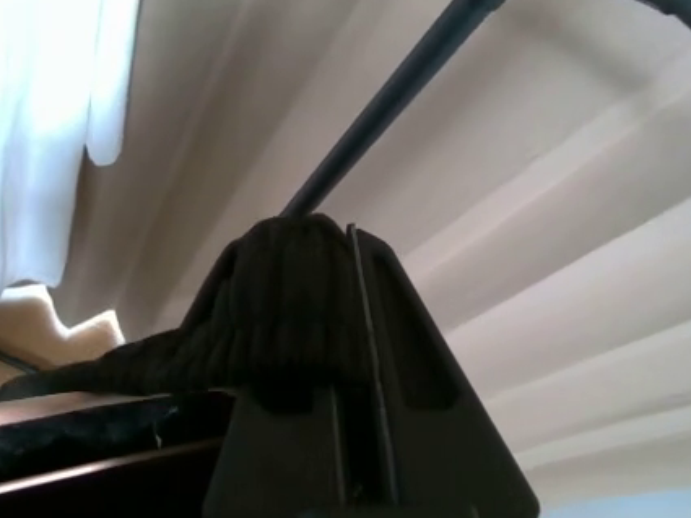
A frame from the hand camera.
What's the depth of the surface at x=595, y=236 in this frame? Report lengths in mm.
642

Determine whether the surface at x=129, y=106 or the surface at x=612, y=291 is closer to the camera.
surface at x=129, y=106

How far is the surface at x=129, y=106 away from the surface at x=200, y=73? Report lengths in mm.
100

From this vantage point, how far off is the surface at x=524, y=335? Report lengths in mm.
828

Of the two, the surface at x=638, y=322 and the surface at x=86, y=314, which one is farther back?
surface at x=86, y=314

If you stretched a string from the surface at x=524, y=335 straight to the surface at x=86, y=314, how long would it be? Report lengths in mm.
877

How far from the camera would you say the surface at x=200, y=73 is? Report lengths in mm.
649

